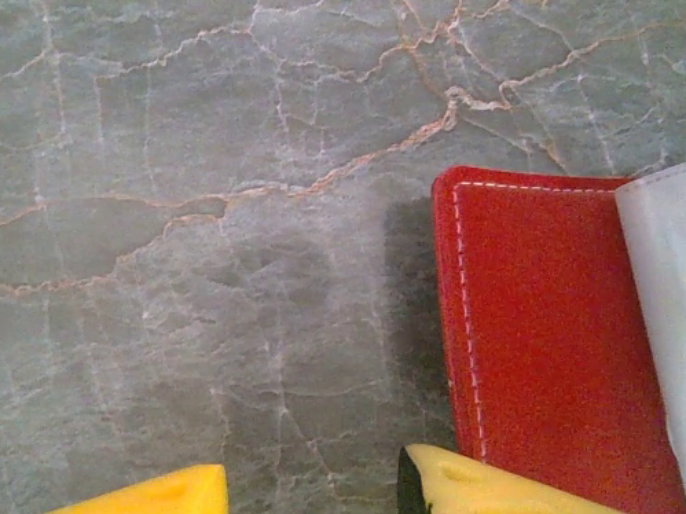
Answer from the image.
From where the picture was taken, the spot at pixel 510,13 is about 123mm away.
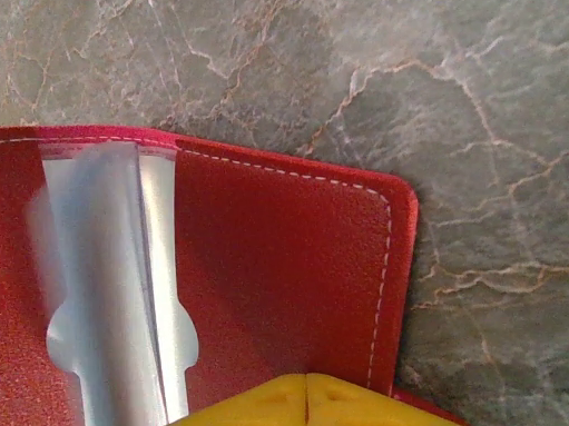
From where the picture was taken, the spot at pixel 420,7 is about 64mm away.
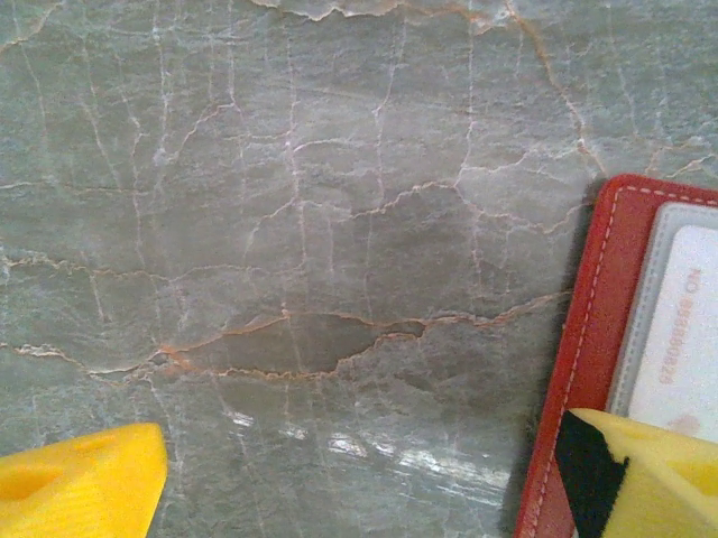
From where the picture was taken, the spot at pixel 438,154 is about 111mm away.
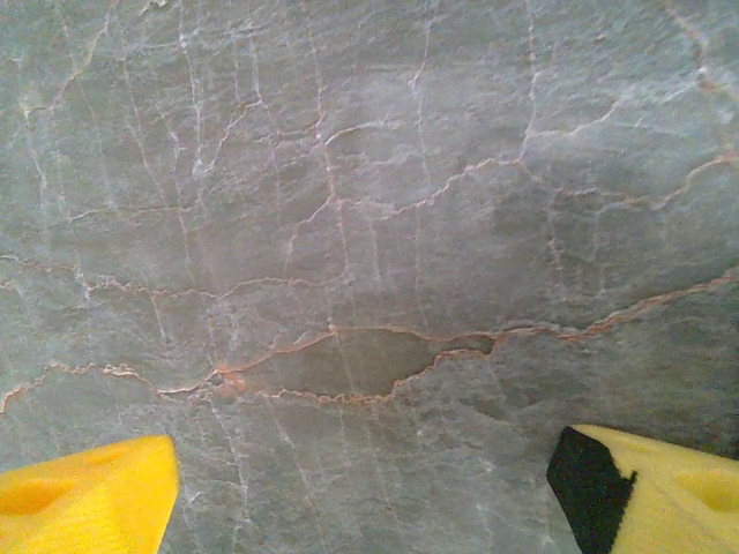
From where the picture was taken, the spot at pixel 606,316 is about 86mm away.
